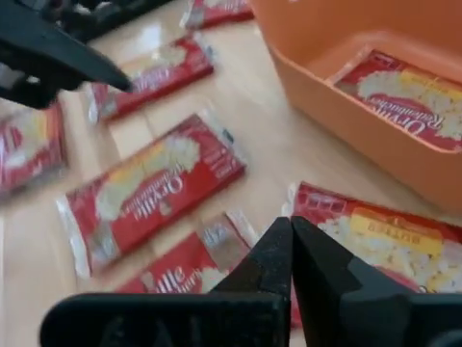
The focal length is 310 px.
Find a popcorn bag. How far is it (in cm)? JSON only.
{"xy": [117, 210], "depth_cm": 28.4}
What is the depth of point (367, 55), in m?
0.34
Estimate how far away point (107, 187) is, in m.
0.30
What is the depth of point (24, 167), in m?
0.35
